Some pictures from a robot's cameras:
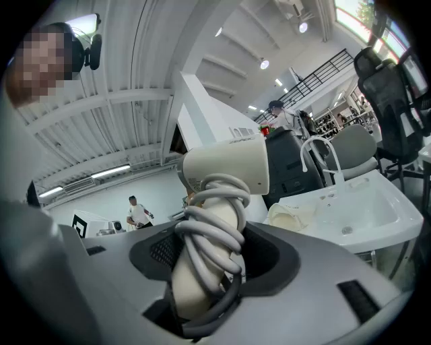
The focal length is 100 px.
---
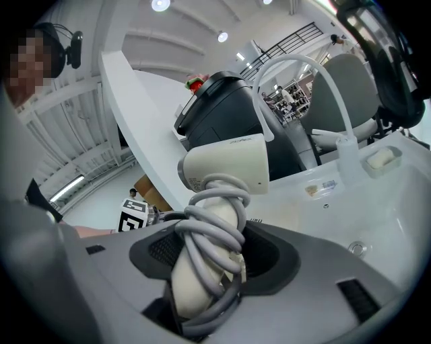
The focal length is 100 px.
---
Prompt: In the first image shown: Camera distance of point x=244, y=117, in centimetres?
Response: 340.4

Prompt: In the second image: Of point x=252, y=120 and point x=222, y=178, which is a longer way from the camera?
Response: point x=252, y=120

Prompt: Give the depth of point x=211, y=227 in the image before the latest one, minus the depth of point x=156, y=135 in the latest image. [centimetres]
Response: -46.7

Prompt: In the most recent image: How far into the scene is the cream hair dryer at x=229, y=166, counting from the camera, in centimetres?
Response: 9.8

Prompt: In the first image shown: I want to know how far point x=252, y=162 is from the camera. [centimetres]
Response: 9.4

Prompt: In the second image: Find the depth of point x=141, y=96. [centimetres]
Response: 52.6

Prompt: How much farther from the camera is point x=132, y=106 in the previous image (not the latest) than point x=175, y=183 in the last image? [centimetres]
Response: 85.0

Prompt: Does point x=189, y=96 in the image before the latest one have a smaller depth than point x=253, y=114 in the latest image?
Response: no

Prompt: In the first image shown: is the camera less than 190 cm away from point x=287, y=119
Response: yes

